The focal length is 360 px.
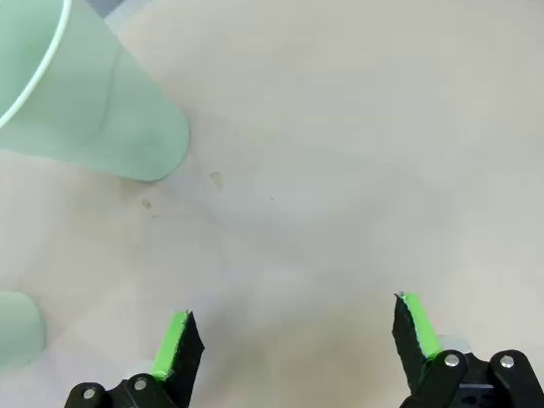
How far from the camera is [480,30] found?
0.792 ft

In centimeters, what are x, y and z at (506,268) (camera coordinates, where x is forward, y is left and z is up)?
(21.8, -16.8, -4.6)

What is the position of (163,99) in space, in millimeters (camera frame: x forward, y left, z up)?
(221, 70, 68)

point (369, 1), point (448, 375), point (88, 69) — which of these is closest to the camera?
point (448, 375)

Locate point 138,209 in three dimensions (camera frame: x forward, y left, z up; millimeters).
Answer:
(271, 104, -4)

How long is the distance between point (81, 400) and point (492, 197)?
0.26 m

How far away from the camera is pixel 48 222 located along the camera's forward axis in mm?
286

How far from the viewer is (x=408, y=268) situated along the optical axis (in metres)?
0.23

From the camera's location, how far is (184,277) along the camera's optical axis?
25.7 cm

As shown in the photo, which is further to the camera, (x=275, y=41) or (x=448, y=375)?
(x=275, y=41)

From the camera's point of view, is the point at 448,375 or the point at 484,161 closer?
the point at 448,375

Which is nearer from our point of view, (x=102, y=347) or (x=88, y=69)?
(x=88, y=69)

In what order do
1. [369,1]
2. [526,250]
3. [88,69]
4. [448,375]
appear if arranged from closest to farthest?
1. [448,375]
2. [88,69]
3. [526,250]
4. [369,1]

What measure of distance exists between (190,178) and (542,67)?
30.7 cm

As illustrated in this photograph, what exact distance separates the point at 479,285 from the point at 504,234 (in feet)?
0.13

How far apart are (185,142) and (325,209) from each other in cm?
11.3

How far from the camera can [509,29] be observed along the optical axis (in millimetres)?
237

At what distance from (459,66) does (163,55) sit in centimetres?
24.5

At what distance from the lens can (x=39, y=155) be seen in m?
0.16

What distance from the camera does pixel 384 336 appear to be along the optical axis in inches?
8.98

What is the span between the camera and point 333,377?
23.0cm

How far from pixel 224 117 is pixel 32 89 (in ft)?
0.56

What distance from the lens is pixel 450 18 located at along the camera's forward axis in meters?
0.25
